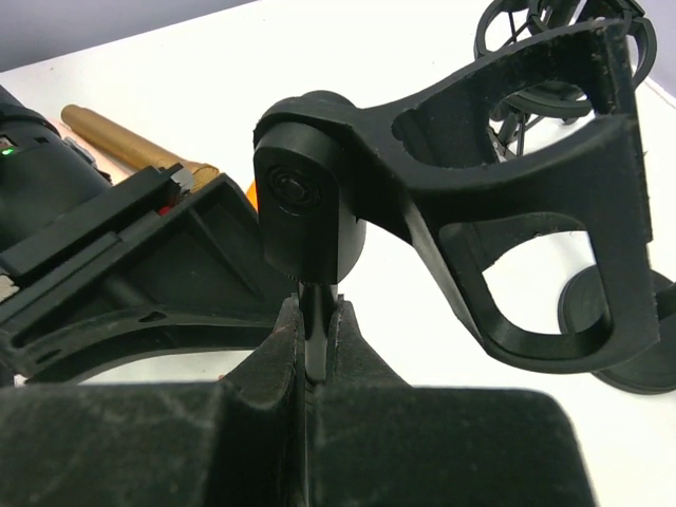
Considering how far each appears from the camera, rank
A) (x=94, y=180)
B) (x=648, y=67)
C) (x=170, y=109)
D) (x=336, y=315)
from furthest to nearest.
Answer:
(x=170, y=109)
(x=648, y=67)
(x=94, y=180)
(x=336, y=315)

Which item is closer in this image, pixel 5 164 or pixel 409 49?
pixel 5 164

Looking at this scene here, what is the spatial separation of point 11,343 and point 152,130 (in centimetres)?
39.9

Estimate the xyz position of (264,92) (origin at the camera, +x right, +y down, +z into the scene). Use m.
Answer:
(-0.090, -0.192, 0.486)

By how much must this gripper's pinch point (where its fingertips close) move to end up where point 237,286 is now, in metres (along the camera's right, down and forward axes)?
(-0.037, -0.007, 0.023)

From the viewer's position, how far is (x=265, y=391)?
0.07 metres

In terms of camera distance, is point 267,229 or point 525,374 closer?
point 267,229

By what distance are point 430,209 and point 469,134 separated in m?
0.03

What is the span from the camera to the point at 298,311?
0.420 feet

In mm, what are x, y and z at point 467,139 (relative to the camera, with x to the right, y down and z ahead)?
(27, -25, 89)

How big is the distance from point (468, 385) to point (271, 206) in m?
0.28

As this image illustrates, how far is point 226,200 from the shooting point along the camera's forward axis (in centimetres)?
17.7

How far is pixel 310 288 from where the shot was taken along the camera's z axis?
110 mm

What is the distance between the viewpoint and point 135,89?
19.50 inches

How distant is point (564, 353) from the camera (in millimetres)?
84

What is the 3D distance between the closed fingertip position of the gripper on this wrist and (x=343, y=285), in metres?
0.22

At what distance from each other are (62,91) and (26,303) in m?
0.49

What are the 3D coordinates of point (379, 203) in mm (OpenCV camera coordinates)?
(8, -10, 82)

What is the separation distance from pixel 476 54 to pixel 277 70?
1.055 feet

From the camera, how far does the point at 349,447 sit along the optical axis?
3.1 centimetres

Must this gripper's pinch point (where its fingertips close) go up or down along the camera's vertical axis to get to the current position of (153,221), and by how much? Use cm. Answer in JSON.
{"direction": "up", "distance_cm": 3.4}

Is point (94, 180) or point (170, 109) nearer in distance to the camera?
point (94, 180)

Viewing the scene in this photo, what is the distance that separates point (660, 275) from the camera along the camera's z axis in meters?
0.35

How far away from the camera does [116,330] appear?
144 millimetres

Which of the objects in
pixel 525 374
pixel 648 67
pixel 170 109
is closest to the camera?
pixel 648 67

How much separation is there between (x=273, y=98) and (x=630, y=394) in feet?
1.48

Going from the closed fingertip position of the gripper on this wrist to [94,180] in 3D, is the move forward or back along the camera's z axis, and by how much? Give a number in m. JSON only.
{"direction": "forward", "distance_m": 0.019}
